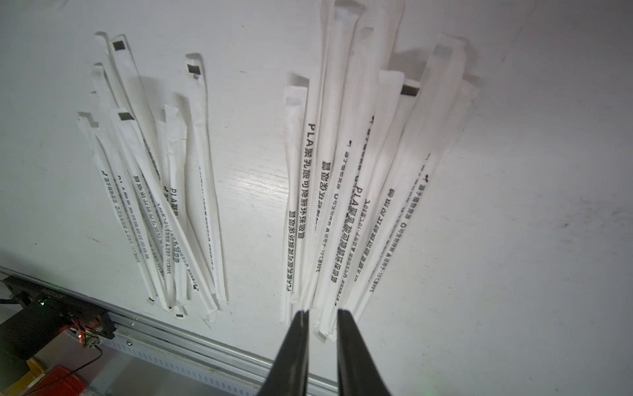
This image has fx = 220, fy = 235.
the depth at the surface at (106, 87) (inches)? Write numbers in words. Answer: Seven inches
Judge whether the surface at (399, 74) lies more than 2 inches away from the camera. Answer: Yes
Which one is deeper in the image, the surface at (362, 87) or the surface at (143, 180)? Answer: The surface at (143, 180)
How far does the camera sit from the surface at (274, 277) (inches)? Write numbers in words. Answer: Nine inches
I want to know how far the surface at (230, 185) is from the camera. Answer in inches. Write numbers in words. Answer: Eight inches
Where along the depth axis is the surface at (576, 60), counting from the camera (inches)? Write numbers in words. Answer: Four inches
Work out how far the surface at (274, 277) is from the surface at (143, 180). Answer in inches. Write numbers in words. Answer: Six inches
